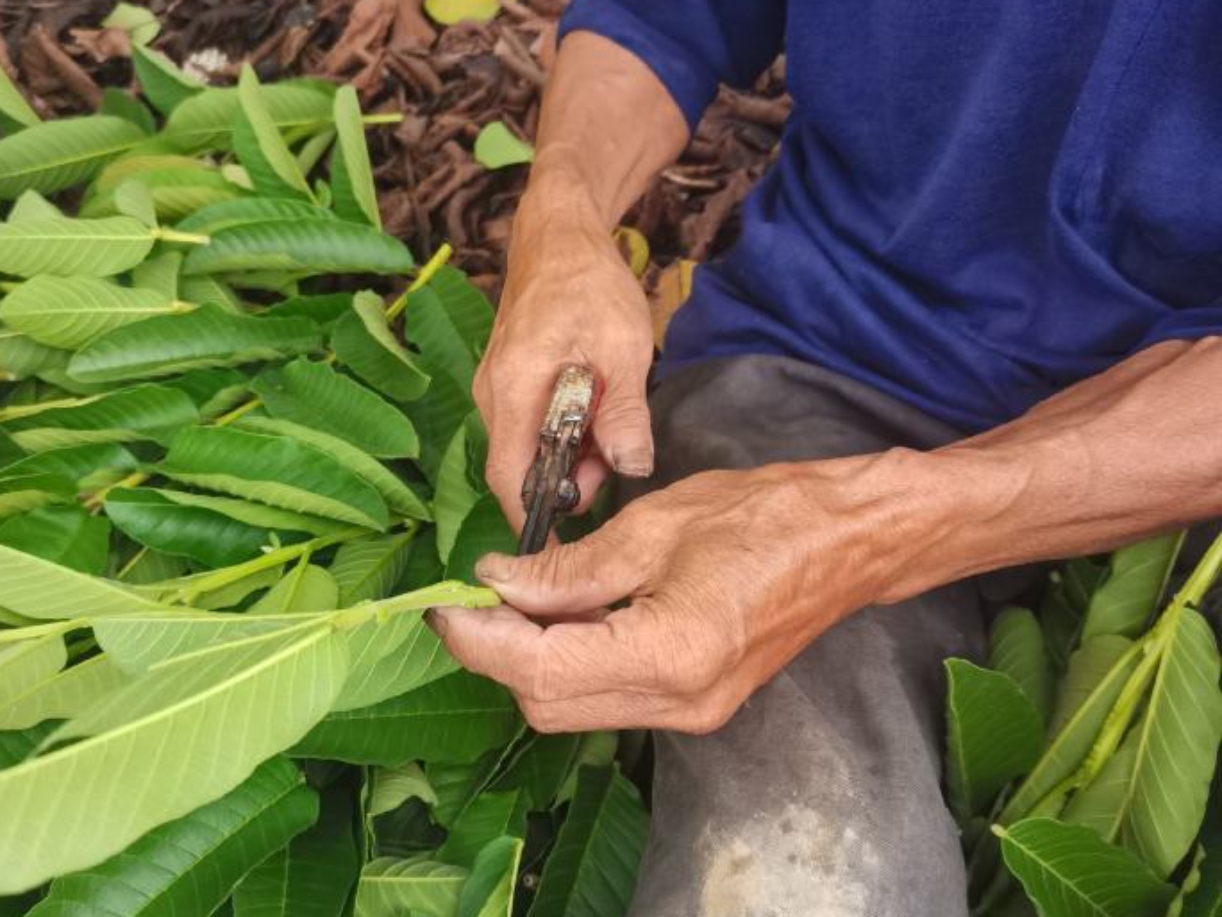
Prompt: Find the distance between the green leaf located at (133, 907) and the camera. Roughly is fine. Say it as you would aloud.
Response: Seventy-six centimetres

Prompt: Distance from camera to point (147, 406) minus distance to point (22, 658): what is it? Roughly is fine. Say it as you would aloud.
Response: Thirteen centimetres

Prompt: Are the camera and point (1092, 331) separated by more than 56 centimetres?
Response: Yes

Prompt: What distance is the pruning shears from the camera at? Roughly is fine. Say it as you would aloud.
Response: Eighty-one centimetres

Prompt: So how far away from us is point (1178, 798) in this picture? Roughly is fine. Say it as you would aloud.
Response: Seventy-nine centimetres

